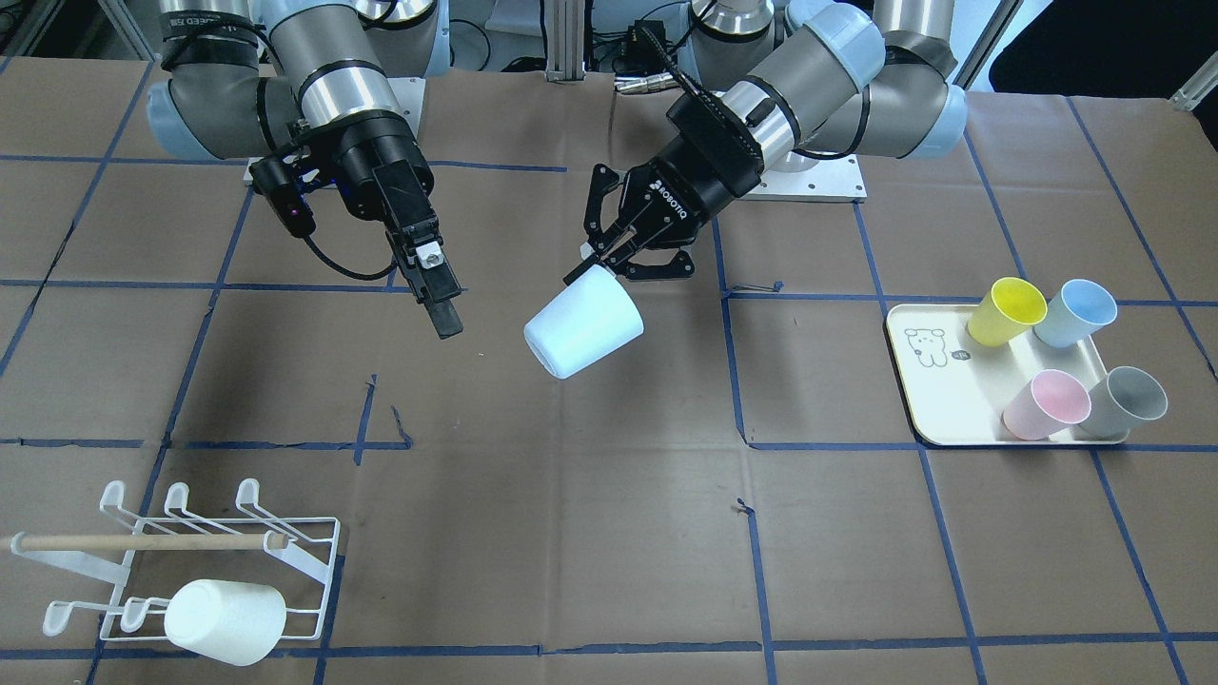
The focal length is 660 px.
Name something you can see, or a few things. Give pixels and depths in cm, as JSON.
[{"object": "yellow plastic cup", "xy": [1014, 306], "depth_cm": 93.8}, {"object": "grey plastic cup", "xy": [1129, 395], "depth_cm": 87.6}, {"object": "wooden rack rod", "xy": [266, 539], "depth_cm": 60.7}, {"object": "pink plastic cup", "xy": [1053, 402], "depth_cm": 87.6}]
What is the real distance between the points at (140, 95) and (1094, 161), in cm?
166.0
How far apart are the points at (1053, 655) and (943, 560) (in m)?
0.15
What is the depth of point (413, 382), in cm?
89.1
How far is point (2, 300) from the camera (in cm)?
92.4
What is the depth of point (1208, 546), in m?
0.83
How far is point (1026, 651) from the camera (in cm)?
76.2
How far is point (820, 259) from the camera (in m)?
1.03
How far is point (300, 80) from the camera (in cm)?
54.2
